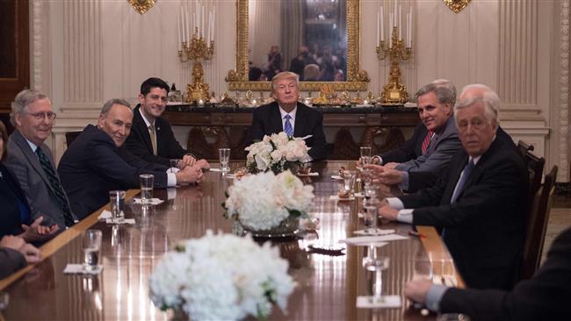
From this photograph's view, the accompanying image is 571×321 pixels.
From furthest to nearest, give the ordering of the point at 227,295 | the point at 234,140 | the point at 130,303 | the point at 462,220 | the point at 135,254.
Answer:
1. the point at 234,140
2. the point at 462,220
3. the point at 135,254
4. the point at 130,303
5. the point at 227,295

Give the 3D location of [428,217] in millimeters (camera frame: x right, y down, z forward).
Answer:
(646, 257, 4379)

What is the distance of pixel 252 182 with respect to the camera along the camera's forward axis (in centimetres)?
384

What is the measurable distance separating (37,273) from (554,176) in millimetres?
2481

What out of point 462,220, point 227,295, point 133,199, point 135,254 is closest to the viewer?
point 227,295

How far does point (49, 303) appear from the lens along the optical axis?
9.56 feet

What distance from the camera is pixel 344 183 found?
214 inches

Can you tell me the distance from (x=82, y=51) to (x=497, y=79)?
472 cm

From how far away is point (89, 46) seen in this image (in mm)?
11031

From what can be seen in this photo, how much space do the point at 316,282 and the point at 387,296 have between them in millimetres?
312

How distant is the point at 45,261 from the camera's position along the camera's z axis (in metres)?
3.52

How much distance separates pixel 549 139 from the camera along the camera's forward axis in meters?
10.8

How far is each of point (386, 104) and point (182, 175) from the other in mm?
4906

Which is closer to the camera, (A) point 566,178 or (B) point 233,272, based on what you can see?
(B) point 233,272

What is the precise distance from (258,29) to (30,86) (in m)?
2.69

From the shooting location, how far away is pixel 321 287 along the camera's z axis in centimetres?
315

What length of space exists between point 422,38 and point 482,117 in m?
6.80

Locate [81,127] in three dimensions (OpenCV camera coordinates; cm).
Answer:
(-231, -37, 1094)

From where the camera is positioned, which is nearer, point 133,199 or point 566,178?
point 133,199

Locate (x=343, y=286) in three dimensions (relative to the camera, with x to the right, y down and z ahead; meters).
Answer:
(0.19, 0.41, 3.16)

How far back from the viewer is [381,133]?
34.0 ft

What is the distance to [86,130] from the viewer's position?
19.4 feet
